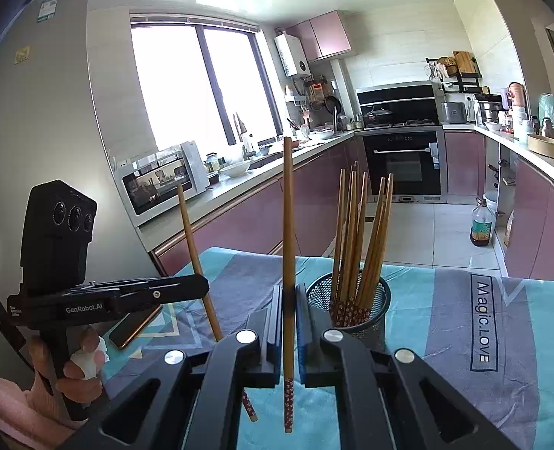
Camera-to-surface at (x=372, y=116) range, in centimeters?
205 centimeters
The surface at (x=238, y=105) — depth, in centimeters?
189 centimeters
Going by depth from the camera, is the surface at (x=369, y=180) the nearer one relative to the surface at (x=330, y=165)? Return a boolean.
false
Give me the depth of the surface at (x=167, y=108). Give it in centimeters.
132 centimeters
Let me check the distance from the surface at (x=330, y=165) to the surface at (x=238, y=105). Give it in centimeters.
100 centimeters
